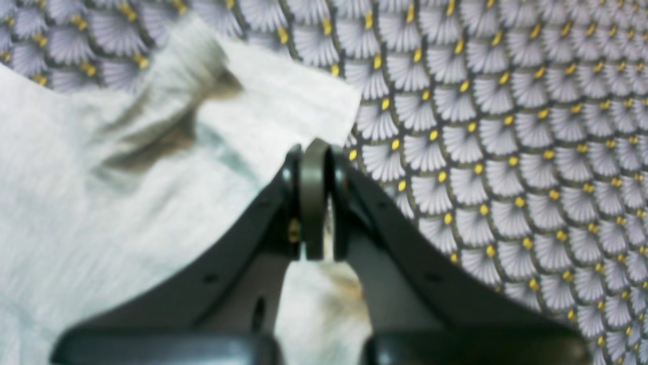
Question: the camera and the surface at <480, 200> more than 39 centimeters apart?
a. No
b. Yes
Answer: a

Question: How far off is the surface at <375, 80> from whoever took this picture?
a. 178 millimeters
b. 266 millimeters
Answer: a

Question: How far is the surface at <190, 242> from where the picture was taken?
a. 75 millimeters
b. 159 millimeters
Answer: b

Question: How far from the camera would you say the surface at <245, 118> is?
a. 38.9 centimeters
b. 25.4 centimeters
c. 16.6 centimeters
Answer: c

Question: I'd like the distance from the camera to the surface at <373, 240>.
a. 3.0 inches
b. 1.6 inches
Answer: a

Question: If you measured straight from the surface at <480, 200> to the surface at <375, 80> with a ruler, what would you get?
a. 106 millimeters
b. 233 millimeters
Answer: a

